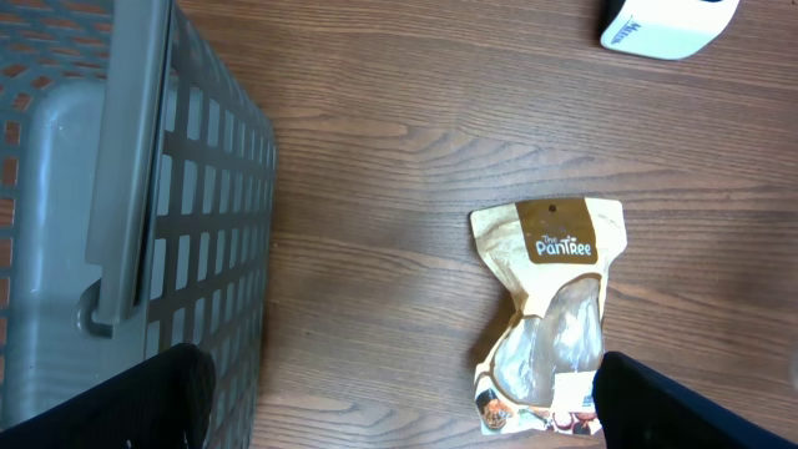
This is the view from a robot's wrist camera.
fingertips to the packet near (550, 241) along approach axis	260 mm
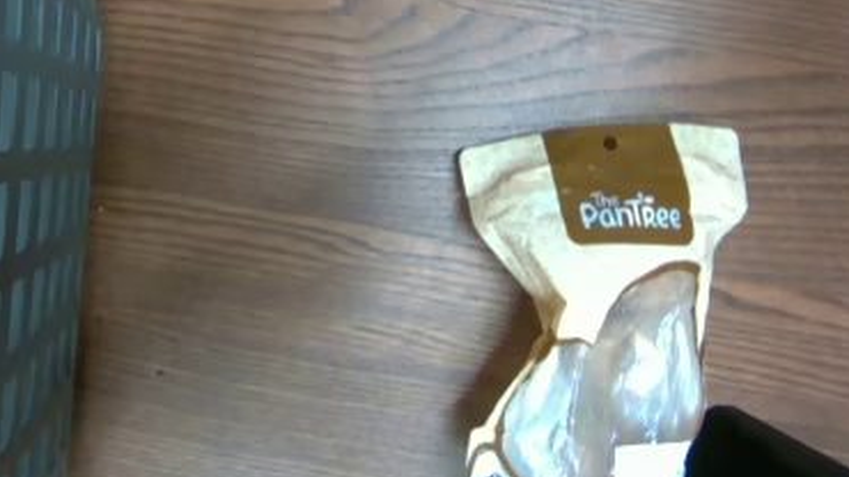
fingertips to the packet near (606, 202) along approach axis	261 mm
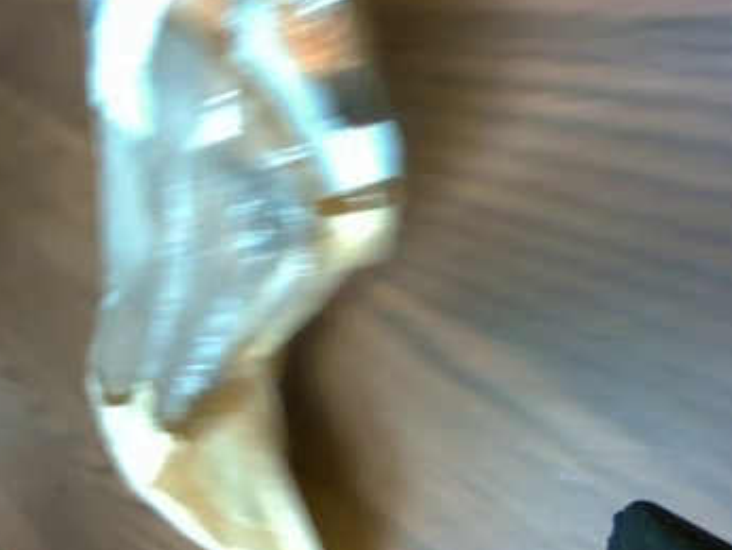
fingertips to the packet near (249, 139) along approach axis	86 mm
